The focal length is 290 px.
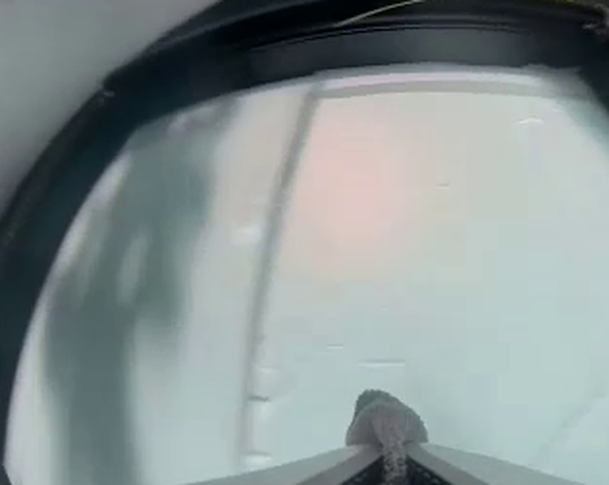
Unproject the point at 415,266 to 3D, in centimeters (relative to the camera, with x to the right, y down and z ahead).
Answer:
(7.9, 1.6, 20.0)

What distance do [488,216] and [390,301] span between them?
11.0cm

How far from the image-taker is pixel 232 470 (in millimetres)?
160

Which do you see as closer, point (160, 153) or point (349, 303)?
point (349, 303)

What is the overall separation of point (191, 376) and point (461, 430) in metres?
0.197

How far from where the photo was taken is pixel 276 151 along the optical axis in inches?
13.93

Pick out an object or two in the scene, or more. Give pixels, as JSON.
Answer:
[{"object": "grey cloth", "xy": [388, 433]}]

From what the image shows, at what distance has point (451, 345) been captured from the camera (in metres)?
0.155

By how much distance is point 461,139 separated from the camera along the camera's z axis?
27.3cm

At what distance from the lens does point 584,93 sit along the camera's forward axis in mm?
273

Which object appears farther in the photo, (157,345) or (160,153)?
(160,153)

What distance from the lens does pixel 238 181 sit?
341mm

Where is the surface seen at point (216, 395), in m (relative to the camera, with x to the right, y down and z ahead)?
(-0.068, 0.105, 0.197)

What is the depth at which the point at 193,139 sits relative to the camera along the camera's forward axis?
45.9cm

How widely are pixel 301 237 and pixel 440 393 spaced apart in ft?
0.547

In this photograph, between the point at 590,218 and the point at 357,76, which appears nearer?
the point at 590,218

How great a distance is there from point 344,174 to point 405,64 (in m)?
0.265

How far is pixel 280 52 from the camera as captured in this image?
0.439 meters
